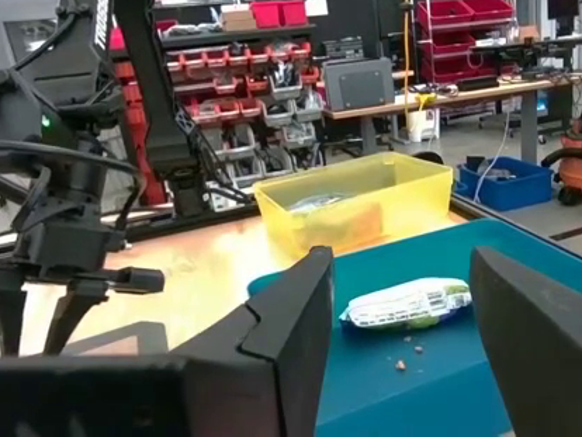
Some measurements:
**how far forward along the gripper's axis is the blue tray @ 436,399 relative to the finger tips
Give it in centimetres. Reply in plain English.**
The gripper's remaining advance to be level with the blue tray @ 436,399 is 11.2 centimetres.

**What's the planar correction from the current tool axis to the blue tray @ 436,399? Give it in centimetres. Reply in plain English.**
The in-plane displacement from the gripper axis to the blue tray @ 436,399 amounts to 3.5 centimetres right and 15.8 centimetres down.

